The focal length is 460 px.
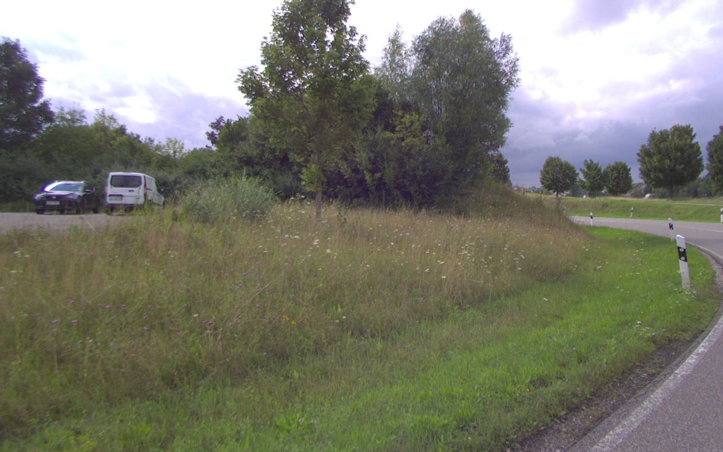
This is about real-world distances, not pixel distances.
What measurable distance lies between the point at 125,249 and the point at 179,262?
3.53 feet

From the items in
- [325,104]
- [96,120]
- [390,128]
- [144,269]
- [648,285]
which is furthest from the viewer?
[96,120]

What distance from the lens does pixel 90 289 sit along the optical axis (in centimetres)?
537

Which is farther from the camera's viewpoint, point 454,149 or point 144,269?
point 454,149

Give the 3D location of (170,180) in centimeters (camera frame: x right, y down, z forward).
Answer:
(-1111, -257, 2752)

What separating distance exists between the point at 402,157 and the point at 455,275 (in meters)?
15.2

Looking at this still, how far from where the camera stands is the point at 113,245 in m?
7.23

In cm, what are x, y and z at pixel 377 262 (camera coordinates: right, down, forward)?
(30, 64, 857)

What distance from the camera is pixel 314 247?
28.4 ft

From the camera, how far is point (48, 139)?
3136cm

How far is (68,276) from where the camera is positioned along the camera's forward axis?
596 centimetres

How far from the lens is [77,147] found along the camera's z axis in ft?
103

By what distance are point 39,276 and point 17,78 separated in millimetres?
30861

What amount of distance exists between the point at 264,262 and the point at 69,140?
30.4 metres

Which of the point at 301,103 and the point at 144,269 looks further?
the point at 301,103

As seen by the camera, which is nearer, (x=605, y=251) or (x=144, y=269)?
(x=144, y=269)

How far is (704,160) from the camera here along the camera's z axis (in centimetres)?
5638

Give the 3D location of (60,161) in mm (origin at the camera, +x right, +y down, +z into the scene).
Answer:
(-19796, -4103, 31372)

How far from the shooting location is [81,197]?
21714 mm

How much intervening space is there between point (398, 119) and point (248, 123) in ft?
35.0

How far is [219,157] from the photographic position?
2983 cm

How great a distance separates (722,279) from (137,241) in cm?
1161

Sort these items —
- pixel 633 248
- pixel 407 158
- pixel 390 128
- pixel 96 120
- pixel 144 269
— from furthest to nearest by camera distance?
pixel 96 120 > pixel 390 128 > pixel 407 158 > pixel 633 248 > pixel 144 269
